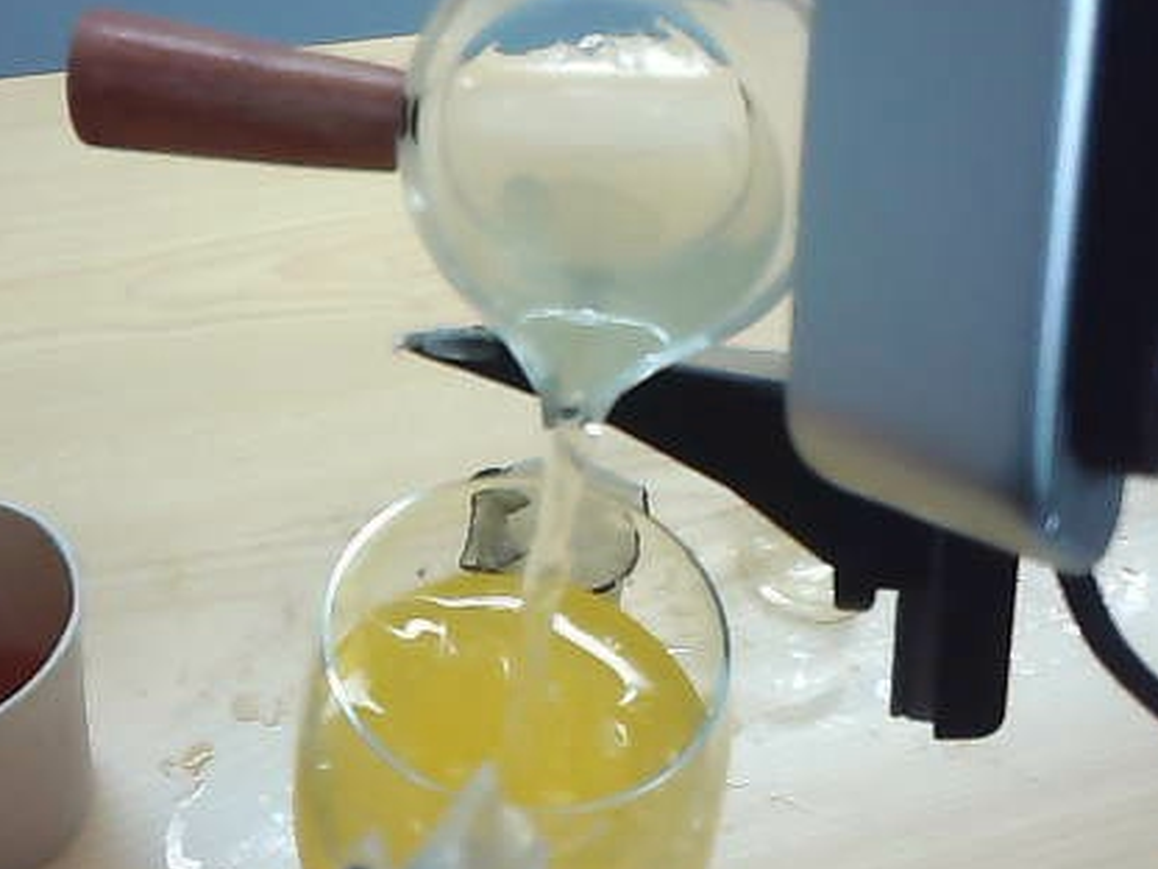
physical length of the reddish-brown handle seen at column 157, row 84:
1.8 inches
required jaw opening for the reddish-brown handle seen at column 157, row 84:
0.6 inches
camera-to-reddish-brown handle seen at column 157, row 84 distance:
6.8 inches
